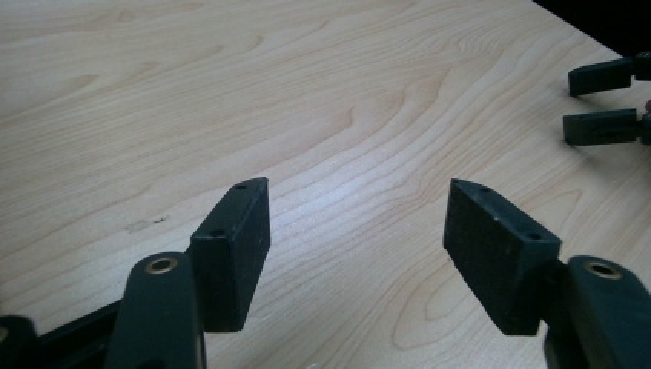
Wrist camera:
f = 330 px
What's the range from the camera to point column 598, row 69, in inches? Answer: 10.4 inches.
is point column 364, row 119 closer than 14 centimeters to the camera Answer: No.
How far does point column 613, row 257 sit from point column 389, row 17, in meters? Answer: 0.252 meters.
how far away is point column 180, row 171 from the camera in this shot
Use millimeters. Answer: 176 millimeters.
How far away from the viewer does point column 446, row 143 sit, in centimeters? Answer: 22.4 centimeters.
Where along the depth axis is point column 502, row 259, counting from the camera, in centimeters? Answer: 7.4 centimeters.
